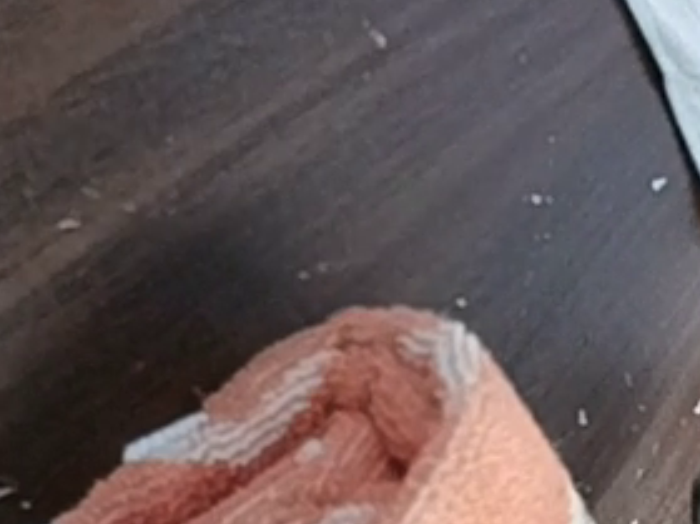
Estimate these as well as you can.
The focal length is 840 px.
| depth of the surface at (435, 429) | 4 in |
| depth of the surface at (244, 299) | 5 in |
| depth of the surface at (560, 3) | 8 in |
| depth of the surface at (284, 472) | 4 in |
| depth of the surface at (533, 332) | 7 in |
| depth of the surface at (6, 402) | 4 in |
